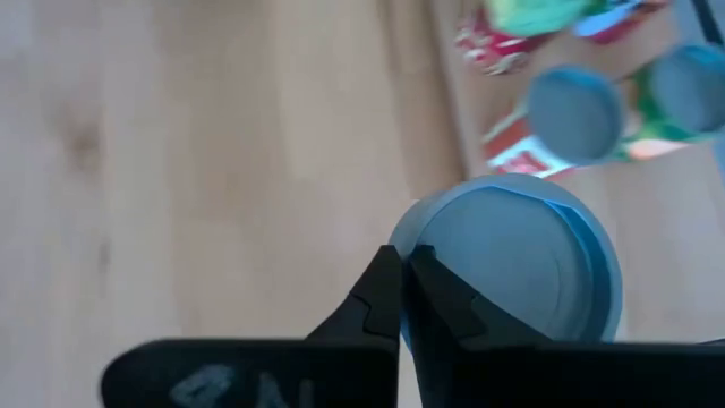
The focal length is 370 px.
Find the true width of the can at pixel column 557, row 135. [millimeters] No need to be exact.
=> ~60 millimeters.
What is the distance between the camera and the can at pixel column 557, row 135? [millimeters] No need to be exact.
=> ~219 millimeters.
